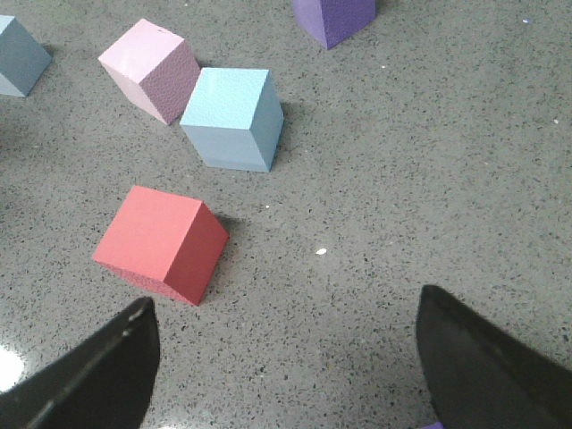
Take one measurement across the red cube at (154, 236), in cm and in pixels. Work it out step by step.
Actual size ≈ 8.3 cm
Edge pixels: (113, 219), (216, 263)
Size in the image = √((216 - 113)² + (263 - 219)²) = 112 px
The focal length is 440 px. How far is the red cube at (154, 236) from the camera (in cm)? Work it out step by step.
Distance = focal length · actual size / size in the image = 440 · 8.3 / 112 = 32.6 cm
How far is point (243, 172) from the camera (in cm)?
38.8
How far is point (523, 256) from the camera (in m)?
0.306
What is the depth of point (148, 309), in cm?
10.7
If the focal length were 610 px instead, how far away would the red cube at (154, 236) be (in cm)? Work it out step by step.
Distance = focal length · actual size / size in the image = 610 · 8.3 / 112 = 45.2 cm
